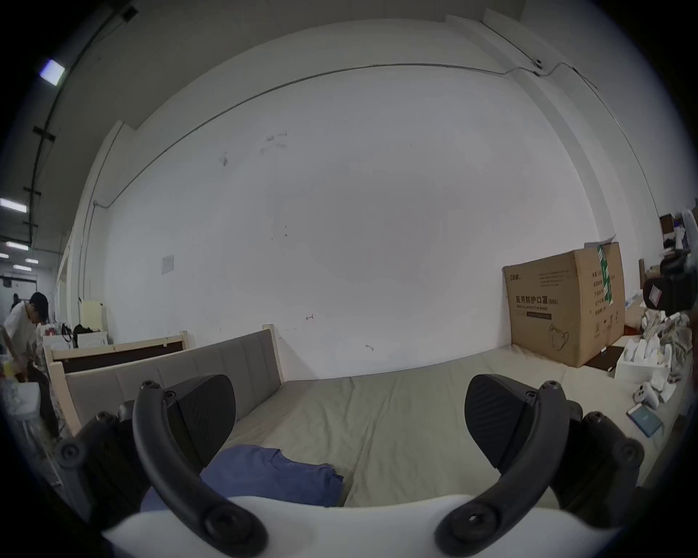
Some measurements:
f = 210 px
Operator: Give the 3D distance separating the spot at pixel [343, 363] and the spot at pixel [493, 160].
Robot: 176.9 centimeters
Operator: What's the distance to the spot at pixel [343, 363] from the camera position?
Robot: 117.4 centimeters
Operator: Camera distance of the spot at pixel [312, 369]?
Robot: 119.4 centimeters
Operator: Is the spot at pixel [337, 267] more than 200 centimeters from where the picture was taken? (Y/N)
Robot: N
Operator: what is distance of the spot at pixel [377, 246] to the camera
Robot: 120.6 centimeters
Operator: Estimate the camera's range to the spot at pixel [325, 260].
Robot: 124.0 centimeters
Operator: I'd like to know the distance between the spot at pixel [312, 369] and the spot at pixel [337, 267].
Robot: 65.1 centimeters
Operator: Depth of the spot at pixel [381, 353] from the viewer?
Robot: 115.1 centimeters
